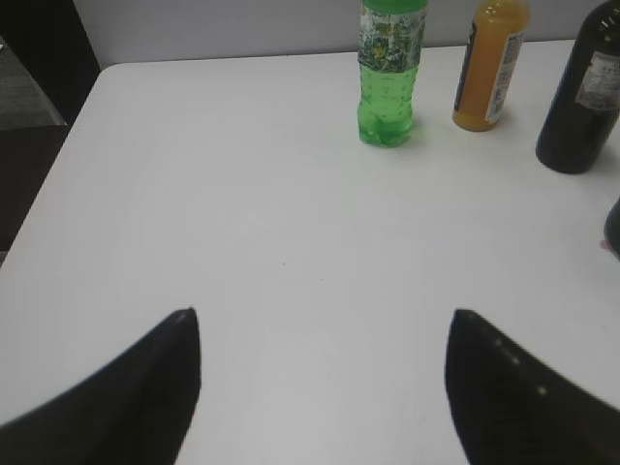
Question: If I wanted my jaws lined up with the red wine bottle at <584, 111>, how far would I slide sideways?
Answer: Right 0.238 metres.

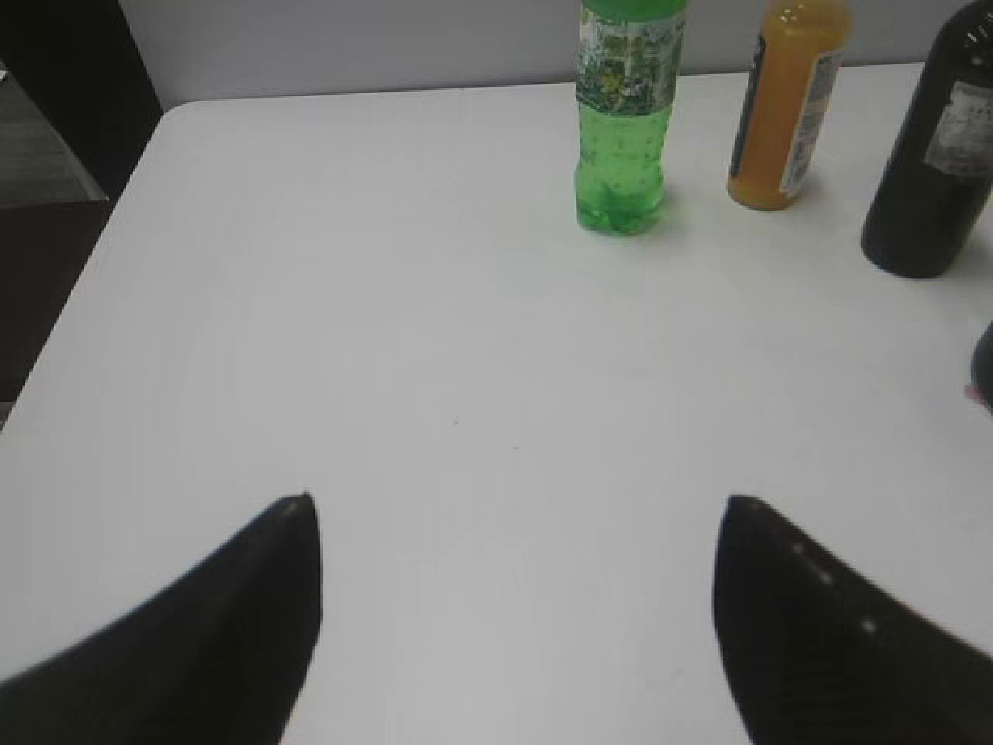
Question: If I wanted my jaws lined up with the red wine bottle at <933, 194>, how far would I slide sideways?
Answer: Right 0.240 metres.

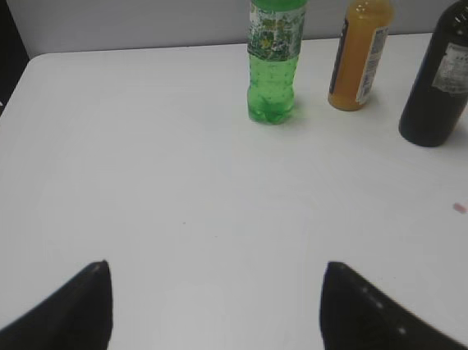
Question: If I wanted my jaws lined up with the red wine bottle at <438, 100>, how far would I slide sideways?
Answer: Right 0.241 metres.

